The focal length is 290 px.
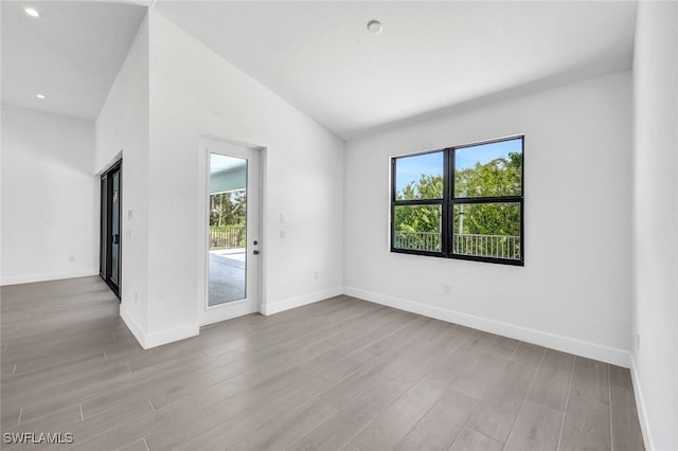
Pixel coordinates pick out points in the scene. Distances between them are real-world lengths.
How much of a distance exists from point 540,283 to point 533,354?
0.70 metres

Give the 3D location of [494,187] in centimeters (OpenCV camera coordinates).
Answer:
(181, -44, 333)

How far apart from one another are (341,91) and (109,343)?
3.77 meters

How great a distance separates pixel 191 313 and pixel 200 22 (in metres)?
3.03

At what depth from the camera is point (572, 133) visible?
2762 mm

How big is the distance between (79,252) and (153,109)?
4963mm

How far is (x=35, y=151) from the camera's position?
5363 mm

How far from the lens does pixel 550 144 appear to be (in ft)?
9.45

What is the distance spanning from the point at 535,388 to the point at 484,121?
2.72 metres

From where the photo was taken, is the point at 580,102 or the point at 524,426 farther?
the point at 580,102

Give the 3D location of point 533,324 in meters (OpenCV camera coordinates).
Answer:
(2.03, 1.03, 2.98)

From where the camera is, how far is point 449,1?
2.17 metres

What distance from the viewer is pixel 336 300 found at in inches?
180

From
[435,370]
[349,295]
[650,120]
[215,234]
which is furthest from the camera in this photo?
[349,295]

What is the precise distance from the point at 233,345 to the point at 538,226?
11.0 feet

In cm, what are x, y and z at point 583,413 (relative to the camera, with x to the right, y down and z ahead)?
(164, 126, 192)

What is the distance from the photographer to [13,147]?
515cm

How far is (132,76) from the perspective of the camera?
3309 millimetres

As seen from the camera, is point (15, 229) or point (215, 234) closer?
point (215, 234)

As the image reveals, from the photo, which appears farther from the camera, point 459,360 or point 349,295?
point 349,295

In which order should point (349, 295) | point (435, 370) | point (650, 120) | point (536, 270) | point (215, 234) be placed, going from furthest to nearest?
point (349, 295) > point (215, 234) > point (536, 270) > point (435, 370) > point (650, 120)

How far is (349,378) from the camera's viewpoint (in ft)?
7.65

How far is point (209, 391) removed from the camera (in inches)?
83.8
